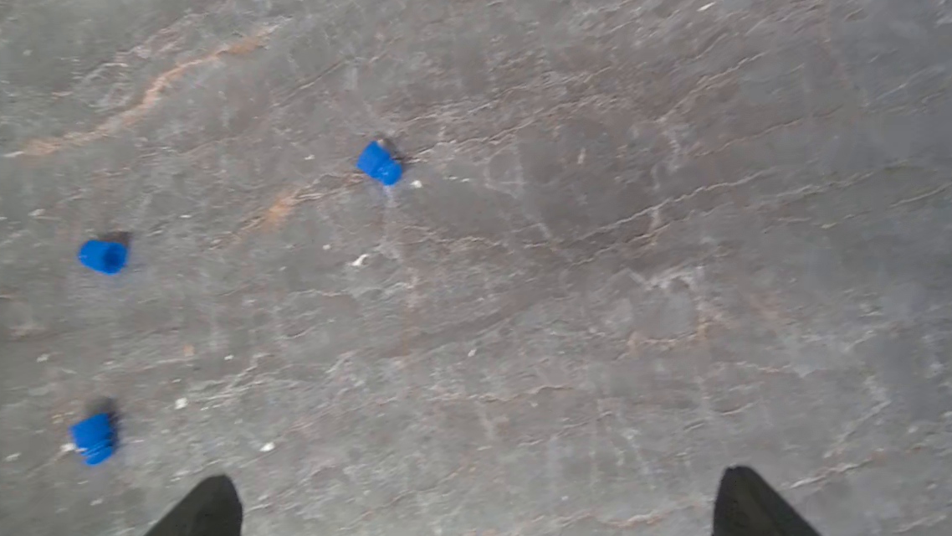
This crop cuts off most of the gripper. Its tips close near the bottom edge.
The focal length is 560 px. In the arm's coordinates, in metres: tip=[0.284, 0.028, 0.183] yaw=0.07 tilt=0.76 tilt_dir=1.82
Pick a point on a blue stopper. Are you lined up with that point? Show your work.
Blue stopper: at (379, 165)
Where the gripper would land, going straight down: (538, 431)
Error right in the picture ≈ -0.078 m
Error up in the picture ≈ 0.121 m
Picture right, in the arm's axes = (cos(yaw), sin(yaw)) = (cos(0.07), sin(0.07)) = (0.998, 0.070)
Picture up, in the arm's axes = (-sin(yaw), cos(yaw)) = (-0.070, 0.998)
Move = error right · picture right + error up · picture up = -0.078 · (0.998, 0.070) + 0.121 · (-0.070, 0.998) = (-0.086, 0.115) m
New position = tip + move = (0.284, 0.028) + (-0.086, 0.115) = (0.198, 0.143) m
Length of the move = √((-0.086)² + 0.115²) = 0.144 m
Lined up (within 0.02 m)? 0.144 ≥ 0.02, so no
